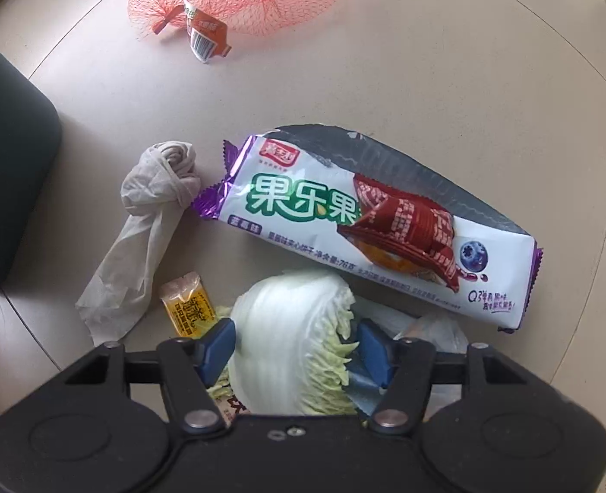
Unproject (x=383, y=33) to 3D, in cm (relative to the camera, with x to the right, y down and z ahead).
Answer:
(6.9, -18.2, 22.2)

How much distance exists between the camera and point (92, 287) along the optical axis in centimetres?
18.1

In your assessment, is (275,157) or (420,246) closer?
(420,246)

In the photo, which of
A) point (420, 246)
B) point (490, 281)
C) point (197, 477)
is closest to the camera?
point (197, 477)

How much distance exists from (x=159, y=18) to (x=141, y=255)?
219mm

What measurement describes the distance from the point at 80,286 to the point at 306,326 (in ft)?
0.600

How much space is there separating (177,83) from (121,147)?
68mm

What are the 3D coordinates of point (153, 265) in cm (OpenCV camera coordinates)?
(-9.2, 1.1, 18.0)

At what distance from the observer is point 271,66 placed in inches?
8.56

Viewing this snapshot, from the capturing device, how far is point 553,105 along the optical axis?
0.214 metres

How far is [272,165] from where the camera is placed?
16.0 cm

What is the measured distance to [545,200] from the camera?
0.661ft

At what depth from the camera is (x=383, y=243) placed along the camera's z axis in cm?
13.2

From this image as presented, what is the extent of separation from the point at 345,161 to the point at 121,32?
27.2cm

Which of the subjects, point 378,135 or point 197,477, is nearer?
point 197,477

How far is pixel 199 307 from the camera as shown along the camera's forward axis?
0.608 feet

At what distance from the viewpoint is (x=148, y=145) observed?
8.27 inches

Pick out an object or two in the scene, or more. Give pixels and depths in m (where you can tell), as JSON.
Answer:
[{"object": "knotted beige stocking", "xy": [149, 224], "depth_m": 0.178}, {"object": "small yellow sachet", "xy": [187, 306], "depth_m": 0.184}, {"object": "purple-and-white snack wrapper", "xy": [347, 215]}]
